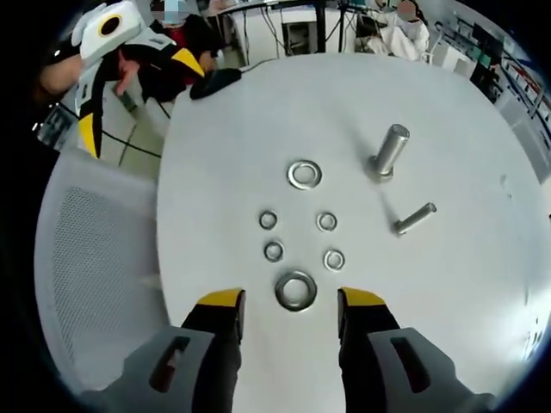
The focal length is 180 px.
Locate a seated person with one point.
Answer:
(400,30)

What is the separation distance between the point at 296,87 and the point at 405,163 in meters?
0.202

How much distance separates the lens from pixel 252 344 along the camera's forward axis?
0.127 metres

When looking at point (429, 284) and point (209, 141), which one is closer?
point (429, 284)

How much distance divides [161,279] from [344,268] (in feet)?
0.616

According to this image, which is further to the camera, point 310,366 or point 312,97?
point 312,97

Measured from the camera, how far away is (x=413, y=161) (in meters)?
0.175

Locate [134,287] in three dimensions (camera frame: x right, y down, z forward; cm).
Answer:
(-18.0, 9.5, 15.6)

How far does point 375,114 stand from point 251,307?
0.280 meters

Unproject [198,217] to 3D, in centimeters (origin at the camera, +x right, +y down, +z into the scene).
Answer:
(-8.8, 0.7, 18.0)

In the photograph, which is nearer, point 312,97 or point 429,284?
point 429,284

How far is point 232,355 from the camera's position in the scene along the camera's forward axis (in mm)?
62

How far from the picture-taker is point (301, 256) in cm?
15.3

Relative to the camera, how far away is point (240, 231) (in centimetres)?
16.8

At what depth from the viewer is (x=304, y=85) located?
24.9 centimetres

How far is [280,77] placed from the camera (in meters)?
0.267

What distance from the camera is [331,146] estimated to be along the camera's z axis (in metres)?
0.193

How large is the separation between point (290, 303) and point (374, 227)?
0.330 ft
